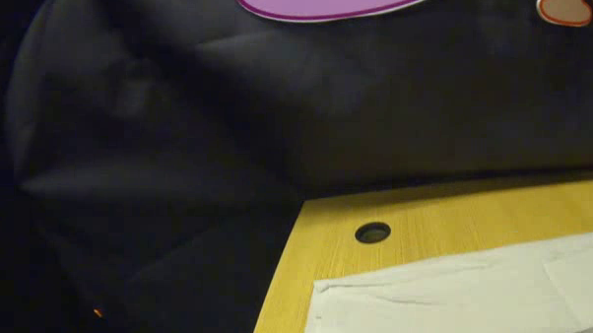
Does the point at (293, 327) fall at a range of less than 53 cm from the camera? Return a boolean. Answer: true
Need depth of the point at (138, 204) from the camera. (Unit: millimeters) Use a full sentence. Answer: In this image, the depth of the point at (138, 204) is roughly 641 mm.
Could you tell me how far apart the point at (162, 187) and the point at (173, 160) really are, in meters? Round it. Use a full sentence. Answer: Between the point at (162, 187) and the point at (173, 160), the distance is 0.07 m.
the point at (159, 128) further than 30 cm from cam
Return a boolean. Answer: true
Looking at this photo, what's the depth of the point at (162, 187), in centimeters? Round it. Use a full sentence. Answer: The distance from the camera to the point at (162, 187) is 65 cm.
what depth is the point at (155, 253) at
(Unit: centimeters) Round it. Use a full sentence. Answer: Measured from the camera, the point at (155, 253) is 67 cm away.
